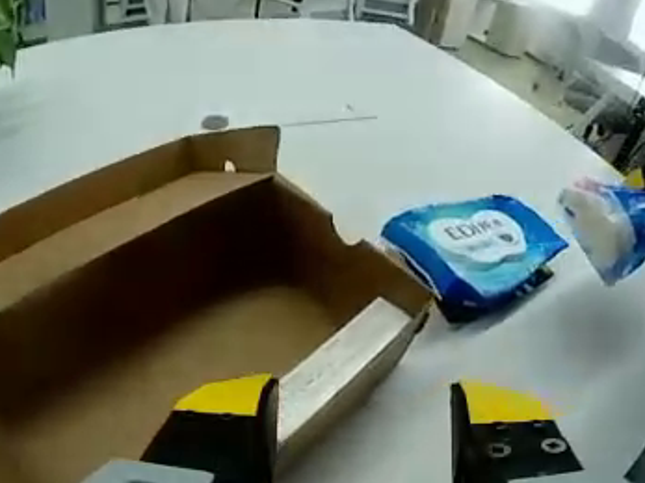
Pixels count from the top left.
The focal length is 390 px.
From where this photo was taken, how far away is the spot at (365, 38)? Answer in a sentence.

The spot at (365, 38) lies at roughly 36 inches from the camera.

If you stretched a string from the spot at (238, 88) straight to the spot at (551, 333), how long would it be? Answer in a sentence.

The actual distance between the spot at (238, 88) and the spot at (551, 333) is close to 22 inches.

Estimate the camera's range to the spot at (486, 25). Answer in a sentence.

Seen from the camera, the spot at (486, 25) lies at a depth of 139 inches.

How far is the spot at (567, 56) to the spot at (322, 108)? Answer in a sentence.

The vector from the spot at (567, 56) to the spot at (322, 108) has a length of 157 inches.

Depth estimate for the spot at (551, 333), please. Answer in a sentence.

The range from the camera to the spot at (551, 333) is 13 inches.

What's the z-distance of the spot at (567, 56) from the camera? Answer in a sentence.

The spot at (567, 56) lies at roughly 124 inches from the camera.

